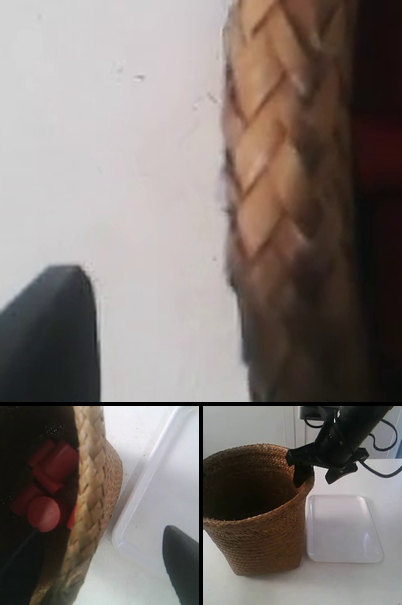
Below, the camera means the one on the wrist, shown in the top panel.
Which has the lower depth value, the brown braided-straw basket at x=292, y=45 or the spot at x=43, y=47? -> The brown braided-straw basket at x=292, y=45
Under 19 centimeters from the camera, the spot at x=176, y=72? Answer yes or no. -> No
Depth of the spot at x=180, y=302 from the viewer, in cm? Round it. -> Around 35 centimeters
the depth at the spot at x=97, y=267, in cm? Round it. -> Around 34 centimeters
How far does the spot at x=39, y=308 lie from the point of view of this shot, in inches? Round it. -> Around 4 inches
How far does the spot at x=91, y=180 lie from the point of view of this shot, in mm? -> Around 344 millimeters
